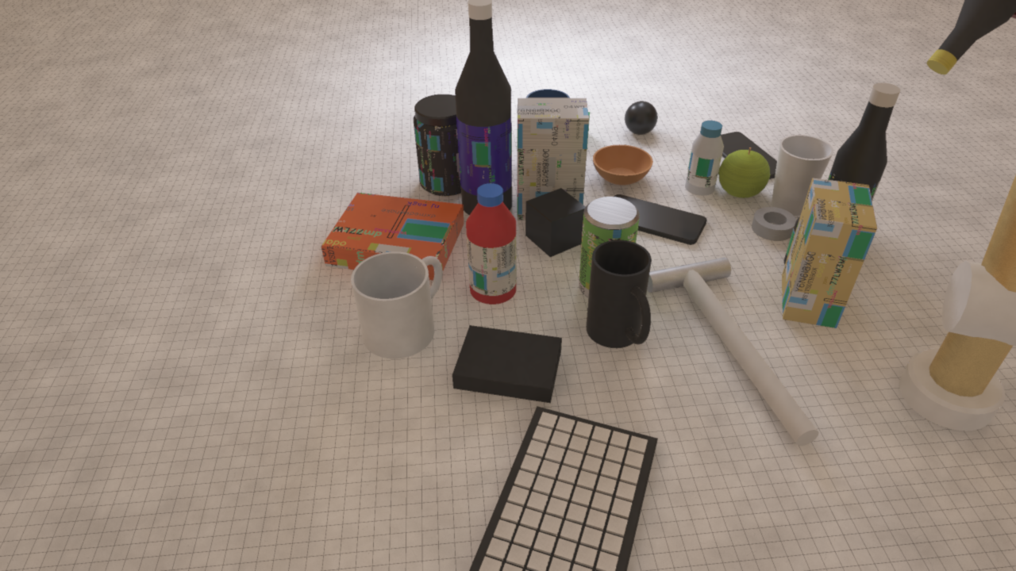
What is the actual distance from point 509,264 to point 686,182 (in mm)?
378

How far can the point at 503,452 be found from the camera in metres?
0.728

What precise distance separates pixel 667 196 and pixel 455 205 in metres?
0.329

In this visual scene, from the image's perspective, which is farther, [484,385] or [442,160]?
[442,160]

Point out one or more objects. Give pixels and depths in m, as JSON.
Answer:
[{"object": "jar", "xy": [437, 144], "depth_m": 1.024}, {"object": "mug", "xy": [400, 316], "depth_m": 0.788}]

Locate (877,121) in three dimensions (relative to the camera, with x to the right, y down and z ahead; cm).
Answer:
(44.4, -19.7, 85.0)

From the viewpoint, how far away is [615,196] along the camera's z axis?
1.069m

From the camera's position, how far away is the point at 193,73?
1.440m

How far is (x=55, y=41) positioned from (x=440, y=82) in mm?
903

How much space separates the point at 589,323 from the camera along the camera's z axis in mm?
843

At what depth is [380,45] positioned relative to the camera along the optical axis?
1.539 meters

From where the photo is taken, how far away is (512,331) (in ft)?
2.714

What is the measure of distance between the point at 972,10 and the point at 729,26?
2.417ft

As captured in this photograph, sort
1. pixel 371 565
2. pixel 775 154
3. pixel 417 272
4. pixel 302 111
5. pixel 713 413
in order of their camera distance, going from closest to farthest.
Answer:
pixel 371 565 → pixel 713 413 → pixel 417 272 → pixel 775 154 → pixel 302 111

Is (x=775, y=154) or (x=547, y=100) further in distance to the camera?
(x=775, y=154)

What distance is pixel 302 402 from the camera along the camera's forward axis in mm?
781

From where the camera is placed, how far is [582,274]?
892mm

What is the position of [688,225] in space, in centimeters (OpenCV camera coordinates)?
(25.8, -8.6, 101.0)
